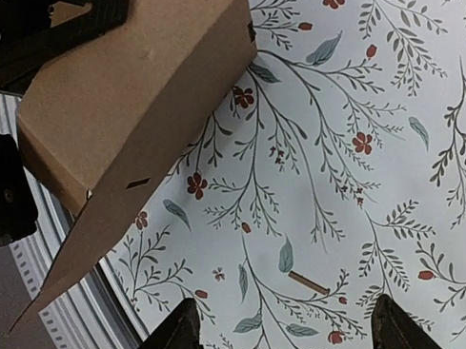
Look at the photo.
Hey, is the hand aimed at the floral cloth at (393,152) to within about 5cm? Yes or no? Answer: No
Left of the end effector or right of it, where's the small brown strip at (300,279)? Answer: right
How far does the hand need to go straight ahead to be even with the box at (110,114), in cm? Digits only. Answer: 5.7
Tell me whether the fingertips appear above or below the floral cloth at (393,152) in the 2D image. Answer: Below
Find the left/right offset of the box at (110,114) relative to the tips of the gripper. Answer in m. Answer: left by 0.074
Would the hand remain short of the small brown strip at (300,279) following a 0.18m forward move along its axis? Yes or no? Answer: No
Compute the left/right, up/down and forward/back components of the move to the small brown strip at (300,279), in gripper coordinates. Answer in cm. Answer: right by 1.3, down by 8.8, forward by 9.5
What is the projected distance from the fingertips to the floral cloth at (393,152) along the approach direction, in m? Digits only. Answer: 0.121
